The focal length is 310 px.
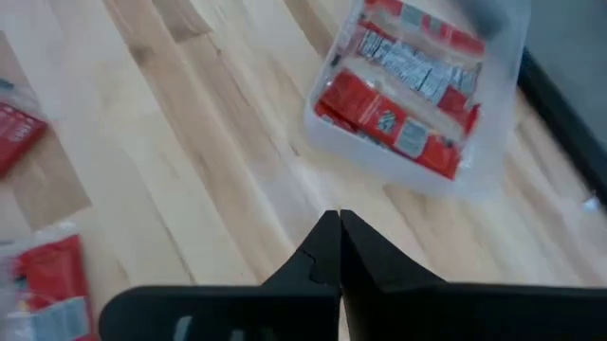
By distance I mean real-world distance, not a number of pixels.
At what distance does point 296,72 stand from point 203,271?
0.221 m

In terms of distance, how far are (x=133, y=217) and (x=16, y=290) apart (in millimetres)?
90

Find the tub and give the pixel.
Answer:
[502,142]

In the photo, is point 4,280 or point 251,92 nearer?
point 4,280

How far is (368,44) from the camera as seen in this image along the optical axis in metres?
0.333

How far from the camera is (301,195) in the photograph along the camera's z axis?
297mm

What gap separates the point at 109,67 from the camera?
291 millimetres

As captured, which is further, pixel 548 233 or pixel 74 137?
pixel 548 233

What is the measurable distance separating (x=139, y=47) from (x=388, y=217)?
30.1cm

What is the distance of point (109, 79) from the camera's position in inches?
11.33

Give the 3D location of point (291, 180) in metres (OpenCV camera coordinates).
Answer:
(-0.015, 0.008, 0.299)

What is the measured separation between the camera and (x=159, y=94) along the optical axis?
0.295m

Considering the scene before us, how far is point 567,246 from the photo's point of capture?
346 mm

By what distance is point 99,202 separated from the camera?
10.08 inches

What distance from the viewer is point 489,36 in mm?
403

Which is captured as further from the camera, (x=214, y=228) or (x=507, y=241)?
(x=507, y=241)

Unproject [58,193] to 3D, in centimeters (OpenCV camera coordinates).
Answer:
(-20.5, 1.8, 25.1)

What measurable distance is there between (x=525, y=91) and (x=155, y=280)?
1.560ft
